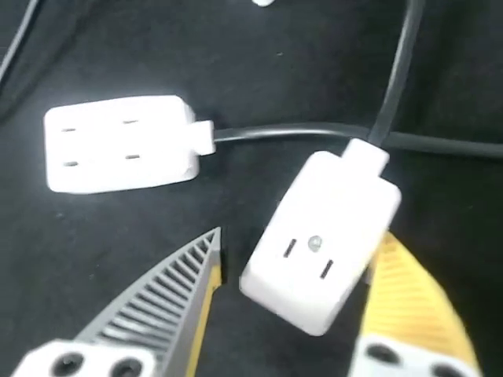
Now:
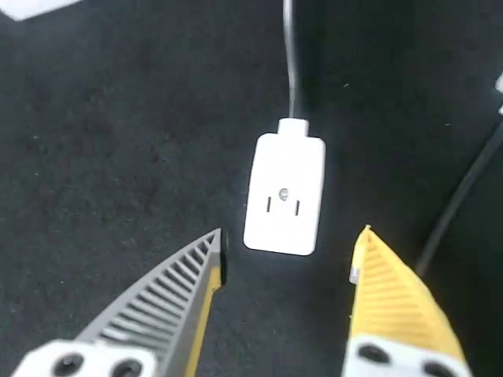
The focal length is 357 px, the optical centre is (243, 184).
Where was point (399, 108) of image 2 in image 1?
out of view
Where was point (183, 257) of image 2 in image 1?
on the gripper
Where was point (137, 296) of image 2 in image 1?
on the gripper
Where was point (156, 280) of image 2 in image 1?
on the gripper
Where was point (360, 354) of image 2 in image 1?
on the gripper
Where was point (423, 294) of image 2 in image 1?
on the gripper
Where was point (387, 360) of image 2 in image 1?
on the gripper
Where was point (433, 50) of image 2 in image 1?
out of view
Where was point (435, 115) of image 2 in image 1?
out of view
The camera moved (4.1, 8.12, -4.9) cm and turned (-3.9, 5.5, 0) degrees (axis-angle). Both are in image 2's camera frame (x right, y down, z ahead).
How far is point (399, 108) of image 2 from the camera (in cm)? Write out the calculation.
Match in image 1: out of view, so can't triangulate
Depth by eye ≈ 16.0 cm
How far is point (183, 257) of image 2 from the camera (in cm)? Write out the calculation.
Match in image 1: it moves with the camera, so can't triangulate
Depth by eye ≈ 10.6 cm
